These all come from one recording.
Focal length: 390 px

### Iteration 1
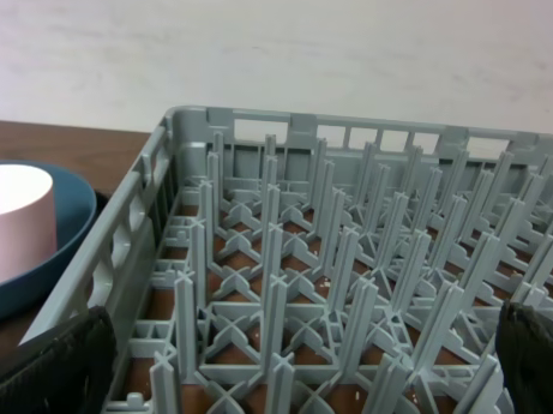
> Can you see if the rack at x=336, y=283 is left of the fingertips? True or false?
false

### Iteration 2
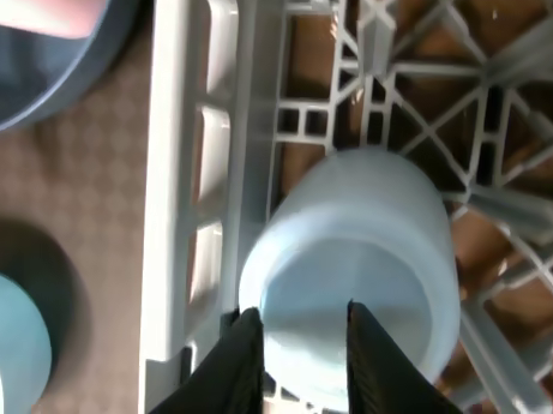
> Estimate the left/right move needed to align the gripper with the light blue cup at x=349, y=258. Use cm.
right: 1.3 cm
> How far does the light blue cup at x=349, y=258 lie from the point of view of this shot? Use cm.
about 9.4 cm

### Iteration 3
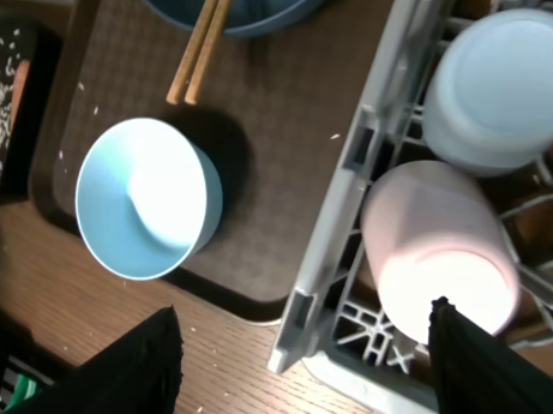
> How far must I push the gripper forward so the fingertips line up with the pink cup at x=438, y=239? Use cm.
about 7.1 cm

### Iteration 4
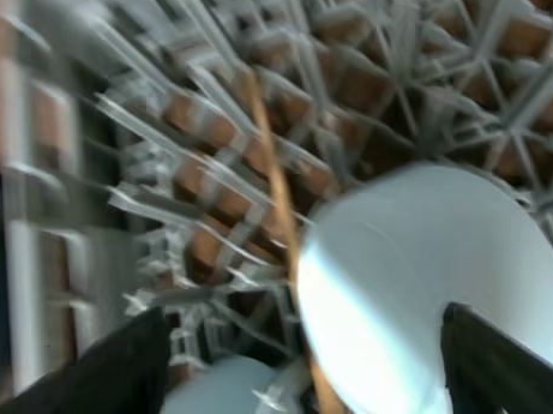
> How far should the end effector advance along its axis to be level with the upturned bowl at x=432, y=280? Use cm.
about 4.1 cm

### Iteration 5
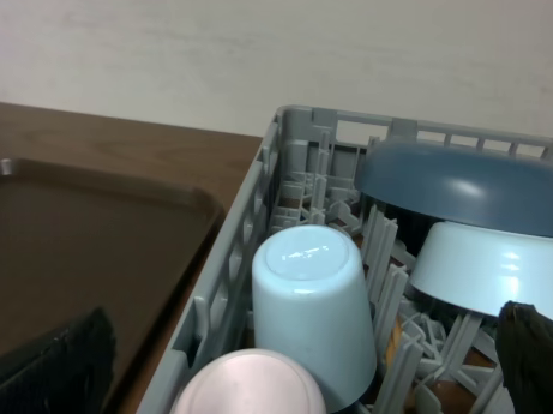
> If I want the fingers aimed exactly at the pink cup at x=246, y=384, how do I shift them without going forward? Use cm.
left: 1.8 cm; down: 5.1 cm
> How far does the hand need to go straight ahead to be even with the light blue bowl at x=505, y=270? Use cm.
about 11.9 cm

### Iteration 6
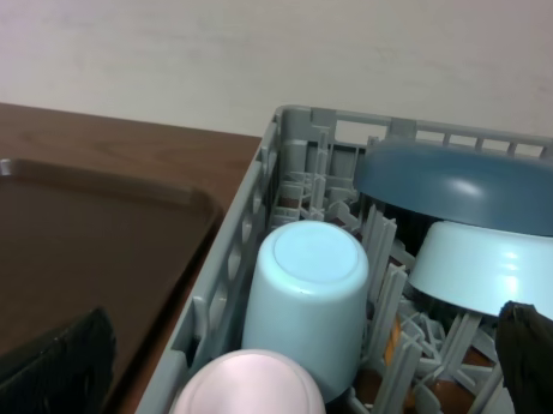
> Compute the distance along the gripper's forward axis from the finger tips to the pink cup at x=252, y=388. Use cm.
about 2.7 cm
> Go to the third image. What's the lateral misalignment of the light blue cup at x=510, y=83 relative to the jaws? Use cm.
right: 8.3 cm
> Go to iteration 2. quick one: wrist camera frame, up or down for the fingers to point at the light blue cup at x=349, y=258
up
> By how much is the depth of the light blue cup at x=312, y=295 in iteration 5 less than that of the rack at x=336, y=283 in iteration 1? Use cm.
11.7 cm
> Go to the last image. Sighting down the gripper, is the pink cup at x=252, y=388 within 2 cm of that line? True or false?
false
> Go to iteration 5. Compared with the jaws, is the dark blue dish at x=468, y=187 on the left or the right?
right
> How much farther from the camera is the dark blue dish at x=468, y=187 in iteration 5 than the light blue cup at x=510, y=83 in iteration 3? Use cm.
12.6 cm
